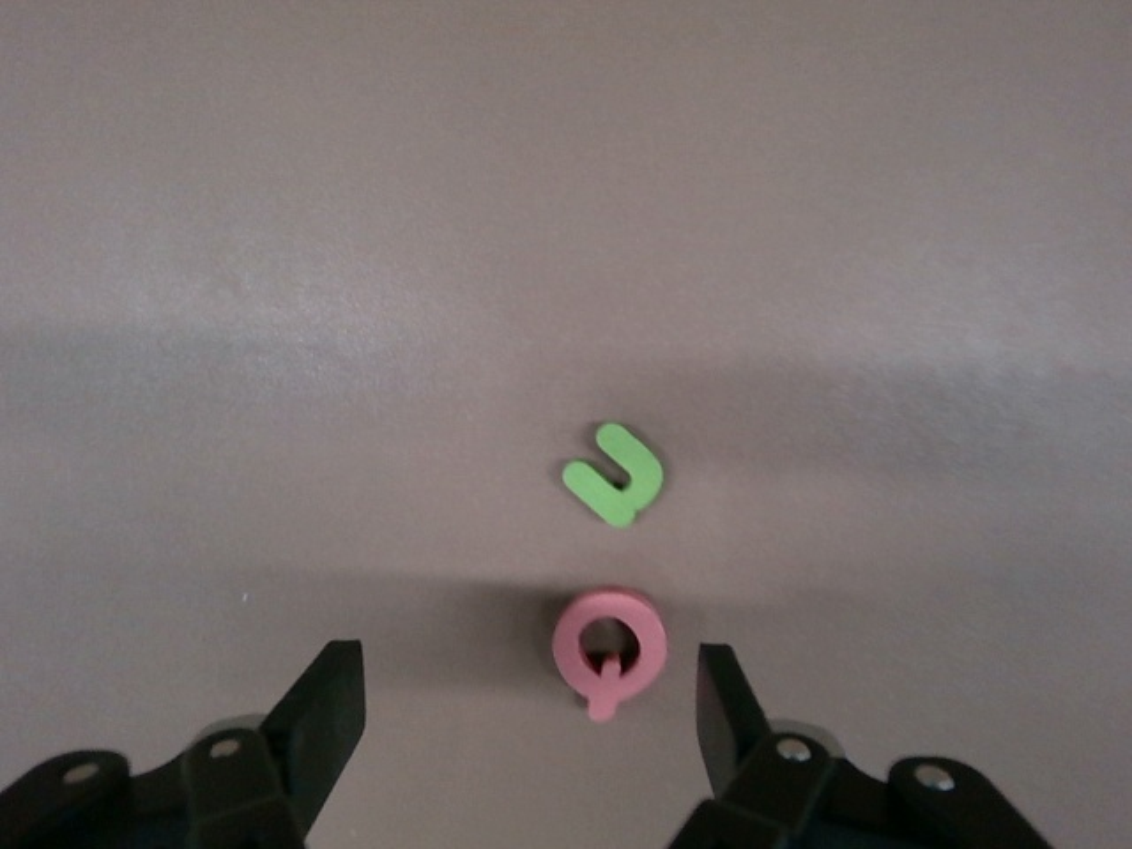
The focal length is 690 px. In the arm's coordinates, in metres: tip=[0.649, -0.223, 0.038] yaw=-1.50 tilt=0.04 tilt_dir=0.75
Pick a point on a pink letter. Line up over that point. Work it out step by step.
Pink letter: at (609, 648)
Spot straight below the gripper: (541, 630)
Offset right in the image ≈ 0.021 m
Offset up in the image ≈ -0.005 m
Image right, in the arm's axes = (cos(yaw), sin(yaw)) = (cos(-1.50), sin(-1.50)) = (0.071, -0.997)
Image up, in the arm's axes = (-sin(yaw), cos(yaw)) = (0.997, 0.071)
Move = offset right · image right + offset up · image up = 0.021 · (0.071, -0.997) + (-0.005) · (0.997, 0.071) = (-0.003, -0.021) m
Goal = tip + move = (0.649, -0.223) + (-0.003, -0.021) = (0.646, -0.244) m
Length of the move = √((-0.003)² + (-0.021)²) = 0.021 m
Lined up before moving (within 0.02 m)? 0.021 ≥ 0.02, so no
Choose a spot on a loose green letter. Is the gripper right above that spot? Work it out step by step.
Loose green letter: at (644, 476)
Spot straight below the gripper: (541, 630)
Offset right in the image ≈ 0.031 m
Offset up in the image ≈ 0.048 m
Image right, in the arm's axes = (cos(yaw), sin(yaw)) = (cos(-1.50), sin(-1.50)) = (0.071, -0.997)
Image up, in the arm's axes = (-sin(yaw), cos(yaw)) = (0.997, 0.071)
Move = offset right · image right + offset up · image up = 0.031 · (0.071, -0.997) + 0.048 · (0.997, 0.071) = (0.050, -0.027) m
Goal = tip + move = (0.649, -0.223) + (0.050, -0.027) = (0.699, -0.250) m
Length of the move = √(0.050² + (-0.027)²) = 0.057 m
Lined up (within 0.02 m)? 0.057 ≥ 0.02, so no
